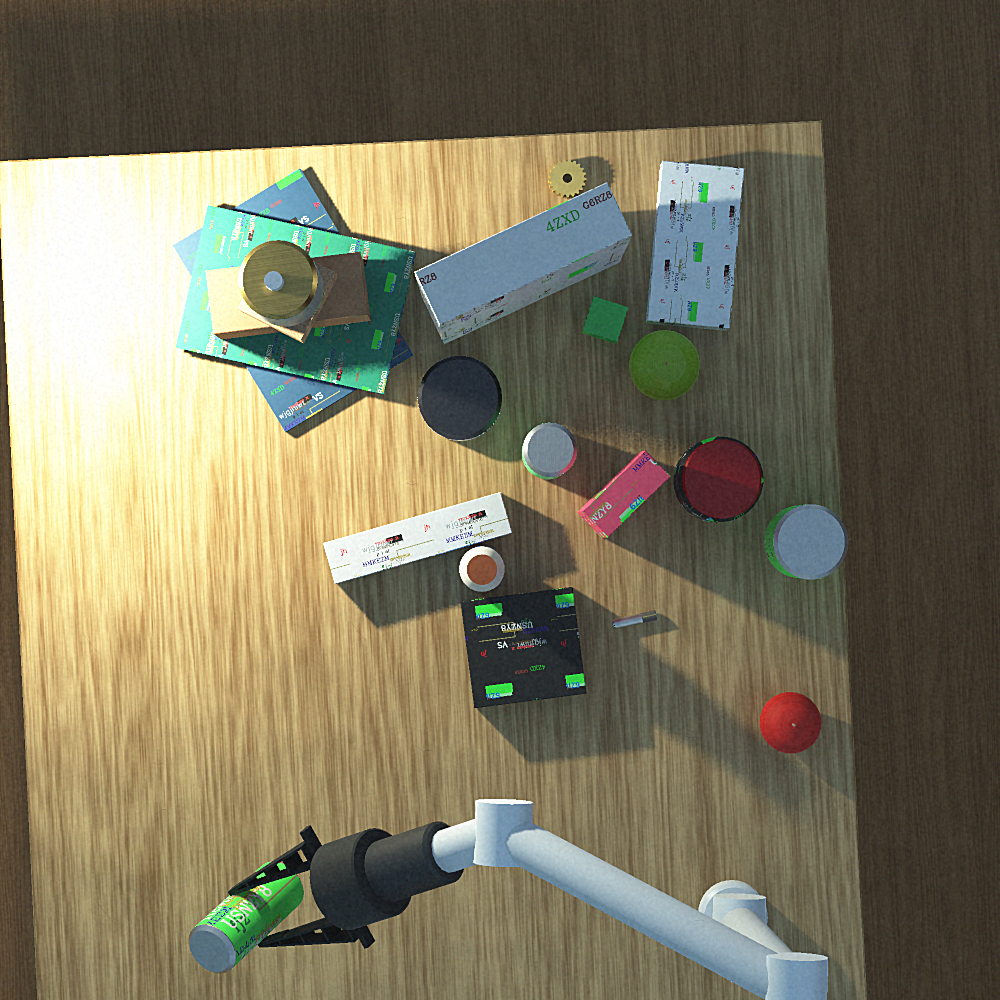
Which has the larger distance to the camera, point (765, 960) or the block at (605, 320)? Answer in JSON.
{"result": "block at (605, 320)"}
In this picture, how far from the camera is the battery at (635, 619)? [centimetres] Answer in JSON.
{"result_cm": 312}
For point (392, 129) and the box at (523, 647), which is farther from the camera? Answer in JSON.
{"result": "point (392, 129)"}
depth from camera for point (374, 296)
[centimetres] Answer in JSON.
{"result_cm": 311}
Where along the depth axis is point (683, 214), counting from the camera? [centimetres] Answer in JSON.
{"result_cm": 310}
